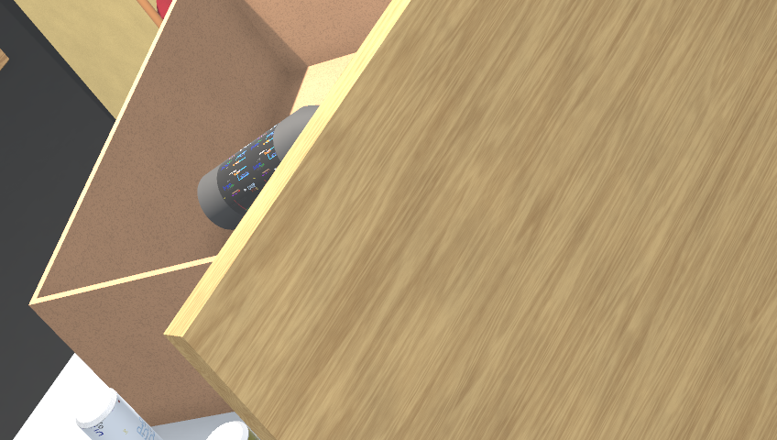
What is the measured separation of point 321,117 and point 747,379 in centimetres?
58.1

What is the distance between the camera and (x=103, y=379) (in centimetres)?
200.2

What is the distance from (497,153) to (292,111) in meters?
0.99

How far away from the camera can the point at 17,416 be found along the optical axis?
12.014ft

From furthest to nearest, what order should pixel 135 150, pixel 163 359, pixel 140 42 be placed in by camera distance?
pixel 140 42, pixel 135 150, pixel 163 359

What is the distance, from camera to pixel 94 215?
80.25 inches

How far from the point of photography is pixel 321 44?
238.0 centimetres

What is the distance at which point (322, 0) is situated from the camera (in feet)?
7.62

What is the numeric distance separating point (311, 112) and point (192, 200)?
0.25 m

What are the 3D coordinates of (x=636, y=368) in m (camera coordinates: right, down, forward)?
(0.210, 0.126, 1.530)

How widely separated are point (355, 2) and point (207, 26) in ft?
0.63

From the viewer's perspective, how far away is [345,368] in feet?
4.20

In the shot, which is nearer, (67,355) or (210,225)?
(210,225)

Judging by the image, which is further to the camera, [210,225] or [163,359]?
[210,225]

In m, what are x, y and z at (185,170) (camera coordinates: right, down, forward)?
(-0.247, -0.060, 2.196)

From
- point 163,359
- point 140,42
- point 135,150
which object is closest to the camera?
point 163,359

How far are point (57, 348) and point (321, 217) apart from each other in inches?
102.25

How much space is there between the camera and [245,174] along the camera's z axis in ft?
6.83

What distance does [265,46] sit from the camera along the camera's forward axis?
2.40m

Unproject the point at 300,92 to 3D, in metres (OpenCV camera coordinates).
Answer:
(-0.117, -0.168, 2.381)

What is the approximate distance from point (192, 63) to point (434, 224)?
97.2cm

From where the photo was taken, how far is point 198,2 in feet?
7.50
